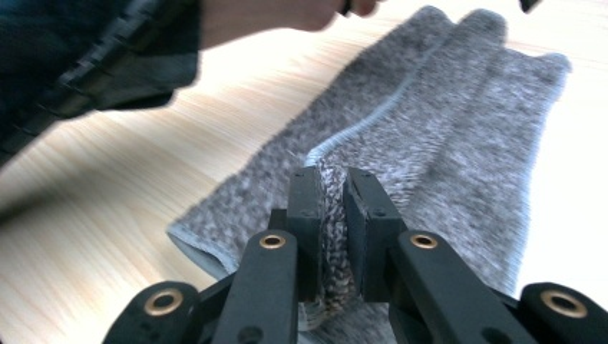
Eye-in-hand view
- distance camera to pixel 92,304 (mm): 131
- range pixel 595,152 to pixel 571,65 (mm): 107
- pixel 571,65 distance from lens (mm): 245
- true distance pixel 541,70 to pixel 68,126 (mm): 350
